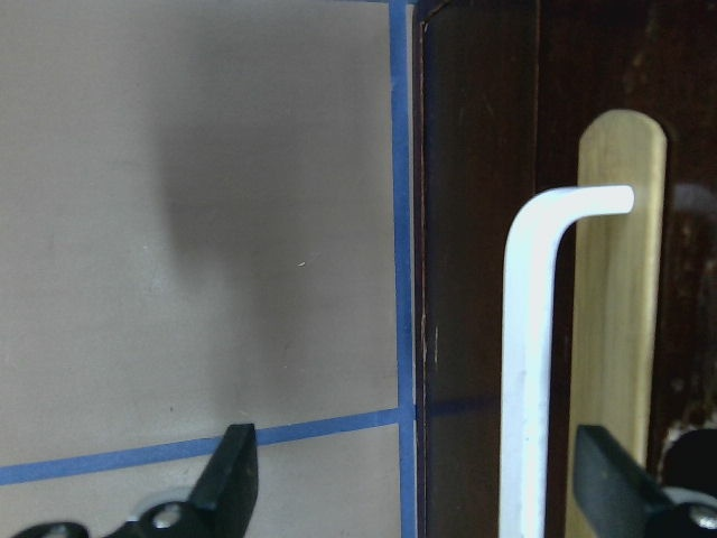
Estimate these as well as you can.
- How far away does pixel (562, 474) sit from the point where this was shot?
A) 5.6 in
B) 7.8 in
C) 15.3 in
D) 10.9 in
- B)
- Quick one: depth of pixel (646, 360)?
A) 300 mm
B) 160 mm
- B)
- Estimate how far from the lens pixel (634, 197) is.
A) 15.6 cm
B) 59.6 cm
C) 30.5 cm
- A)
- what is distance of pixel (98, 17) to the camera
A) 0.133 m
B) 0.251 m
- B)
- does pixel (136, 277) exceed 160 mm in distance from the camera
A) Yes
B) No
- A)
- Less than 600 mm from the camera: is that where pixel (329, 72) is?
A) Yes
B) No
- A)
